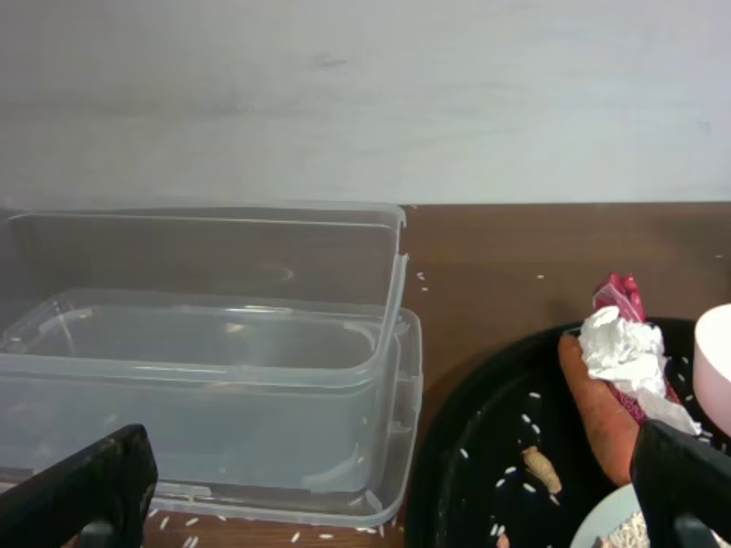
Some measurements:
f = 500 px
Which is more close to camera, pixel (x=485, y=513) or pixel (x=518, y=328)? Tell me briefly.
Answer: Of pixel (x=485, y=513) and pixel (x=518, y=328), the lower depth value goes to pixel (x=485, y=513).
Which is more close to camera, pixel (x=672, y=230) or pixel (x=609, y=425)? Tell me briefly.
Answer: Of pixel (x=672, y=230) and pixel (x=609, y=425), the lower depth value goes to pixel (x=609, y=425).
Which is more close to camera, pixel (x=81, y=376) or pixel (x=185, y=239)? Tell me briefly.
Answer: Of pixel (x=81, y=376) and pixel (x=185, y=239), the lower depth value goes to pixel (x=81, y=376).
